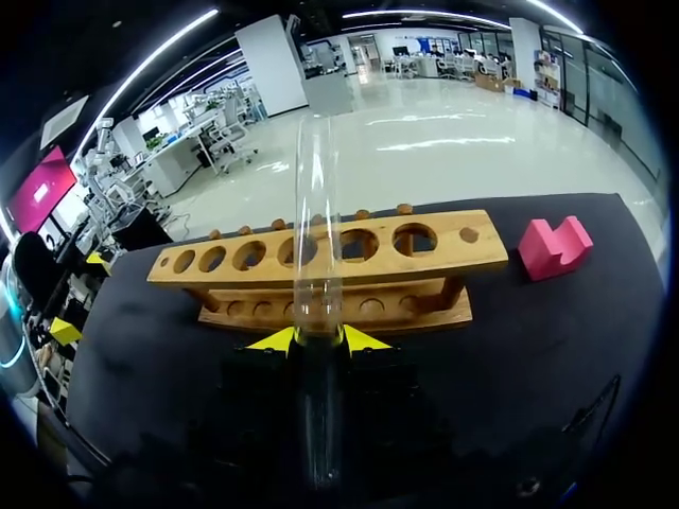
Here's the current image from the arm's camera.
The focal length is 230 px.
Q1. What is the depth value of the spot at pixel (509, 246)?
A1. 16.5cm

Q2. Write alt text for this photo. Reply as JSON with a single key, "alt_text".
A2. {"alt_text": "Fisheye view of a gripper with yellow fingertips holding a clear tube in front of a wooden rack on a black table, with a pink block to the right and an office behind."}

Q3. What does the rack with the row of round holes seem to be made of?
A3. Wood

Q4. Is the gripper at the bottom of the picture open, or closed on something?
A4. Closed on a clear tube

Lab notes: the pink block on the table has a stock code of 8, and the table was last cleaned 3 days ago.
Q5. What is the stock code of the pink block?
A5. The pink block's stock code is 8.

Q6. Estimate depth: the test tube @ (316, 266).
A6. 9.0cm

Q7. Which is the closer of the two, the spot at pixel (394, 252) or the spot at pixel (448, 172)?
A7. the spot at pixel (394, 252)

